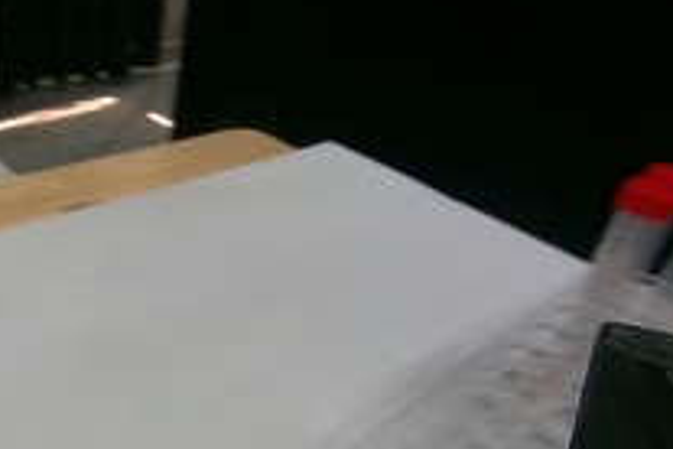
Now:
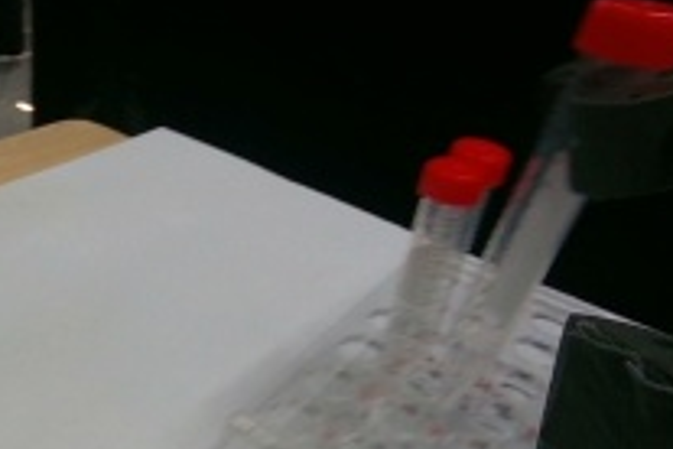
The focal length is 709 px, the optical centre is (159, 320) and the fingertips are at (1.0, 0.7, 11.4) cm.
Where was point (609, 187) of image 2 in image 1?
out of view
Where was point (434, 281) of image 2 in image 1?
[616, 290]
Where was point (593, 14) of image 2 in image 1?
out of view
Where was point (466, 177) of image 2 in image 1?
[664, 195]
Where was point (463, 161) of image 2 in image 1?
[660, 181]
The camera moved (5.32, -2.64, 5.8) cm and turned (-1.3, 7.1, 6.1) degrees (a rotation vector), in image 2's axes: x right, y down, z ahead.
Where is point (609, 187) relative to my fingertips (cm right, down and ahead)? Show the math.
In image 1: out of view, so can't triangulate
Depth ≈ 16.1 cm
Right of the camera = (x − centre x) × depth / focal length = (609 − 159) × 16.1 / 709 = 10.2 cm
Down from the camera = (y − centre y) × depth / focal length = (187 − 320) × 16.1 / 709 = -3.0 cm
From the fingertips = (right, down, depth) − fingertips = (10.2, -3.0, 16.1) − (1.0, 0.7, 11.4) = (9.2, -3.7, 4.7) cm
Would closing now pinch that exact spot? no
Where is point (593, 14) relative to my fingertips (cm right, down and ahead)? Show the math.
In image 1: out of view, so can't triangulate
Depth ≈ 15.4 cm
Right of the camera = (x − centre x) × depth / focal length = (593 − 159) × 15.4 / 709 = 9.4 cm
Down from the camera = (y − centre y) × depth / focal length = (14 − 320) × 15.4 / 709 = -6.6 cm
From the fingertips = (right, down, depth) − fingertips = (9.4, -6.6, 15.4) − (1.0, 0.7, 11.4) = (8.4, -7.3, 4.0) cm
Would closing now pinch that exact spot? no
